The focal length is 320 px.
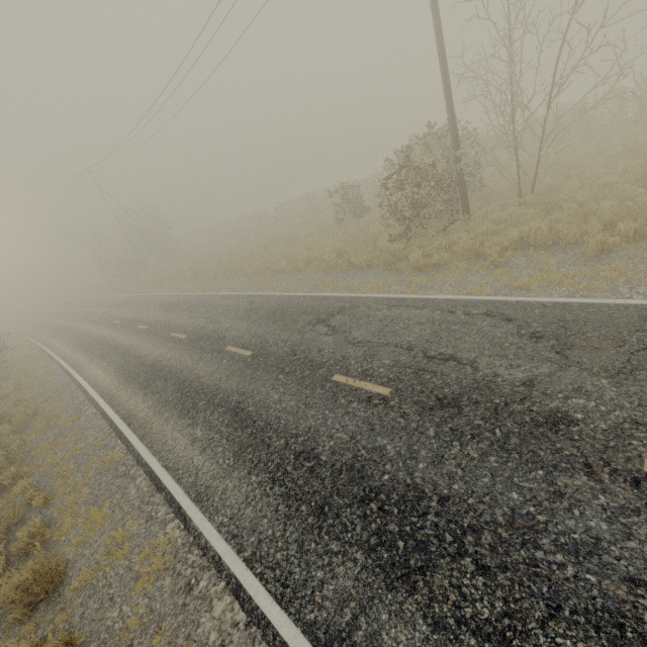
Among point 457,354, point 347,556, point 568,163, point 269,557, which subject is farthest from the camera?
point 568,163

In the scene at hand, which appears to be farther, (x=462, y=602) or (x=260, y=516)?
(x=260, y=516)

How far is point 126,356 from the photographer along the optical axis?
14234mm

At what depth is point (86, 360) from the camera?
16.3 meters

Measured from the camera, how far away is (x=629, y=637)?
2740mm

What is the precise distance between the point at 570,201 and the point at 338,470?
1175 cm

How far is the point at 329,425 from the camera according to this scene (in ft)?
20.0

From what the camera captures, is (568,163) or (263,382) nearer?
(263,382)

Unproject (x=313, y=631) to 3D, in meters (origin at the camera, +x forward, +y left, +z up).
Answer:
(3.66, 0.11, -3.49)

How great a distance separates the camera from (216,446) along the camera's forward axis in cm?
691

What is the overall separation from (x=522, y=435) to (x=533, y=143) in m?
20.2

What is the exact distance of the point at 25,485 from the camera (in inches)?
328

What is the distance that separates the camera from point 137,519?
6332mm

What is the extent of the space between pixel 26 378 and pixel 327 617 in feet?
73.0

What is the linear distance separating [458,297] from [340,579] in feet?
21.7

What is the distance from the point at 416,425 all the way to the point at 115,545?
594 cm

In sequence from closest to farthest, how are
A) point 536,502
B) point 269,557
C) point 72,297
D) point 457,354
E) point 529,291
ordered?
point 536,502, point 269,557, point 457,354, point 529,291, point 72,297

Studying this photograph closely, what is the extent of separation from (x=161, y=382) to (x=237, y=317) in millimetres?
3696

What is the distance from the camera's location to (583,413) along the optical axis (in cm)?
444

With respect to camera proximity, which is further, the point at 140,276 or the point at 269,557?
the point at 140,276

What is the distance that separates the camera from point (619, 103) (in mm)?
14828

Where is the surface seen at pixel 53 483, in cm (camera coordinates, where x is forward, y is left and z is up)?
(851, 711, -421)
